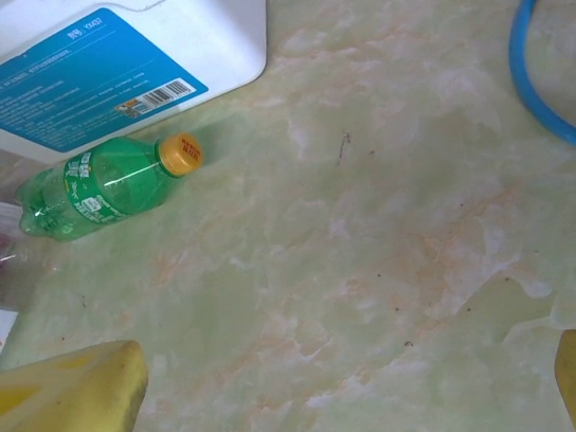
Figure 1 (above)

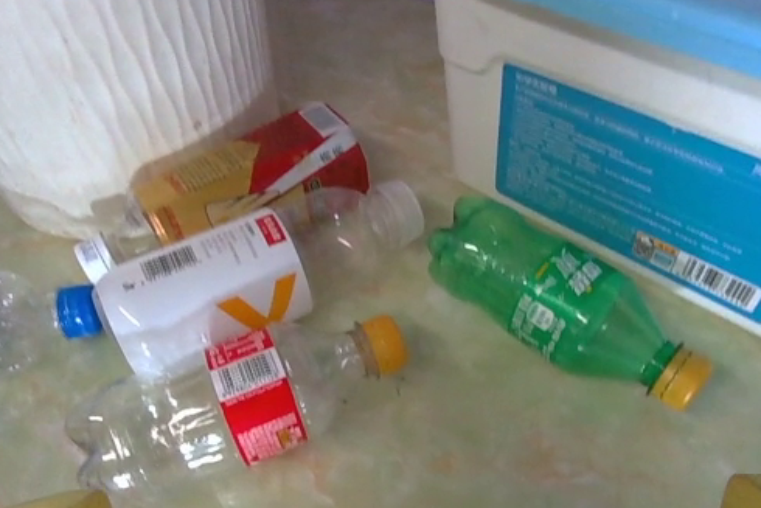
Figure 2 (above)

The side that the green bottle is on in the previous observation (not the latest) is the left.
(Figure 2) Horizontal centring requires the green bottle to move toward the left.
